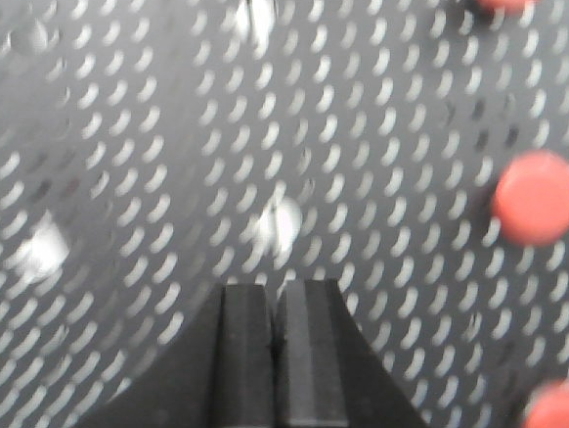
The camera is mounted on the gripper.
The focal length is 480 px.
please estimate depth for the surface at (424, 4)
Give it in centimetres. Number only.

24.6

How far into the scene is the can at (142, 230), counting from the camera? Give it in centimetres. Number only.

Can't see any can.

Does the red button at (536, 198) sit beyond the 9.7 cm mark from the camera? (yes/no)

Yes.

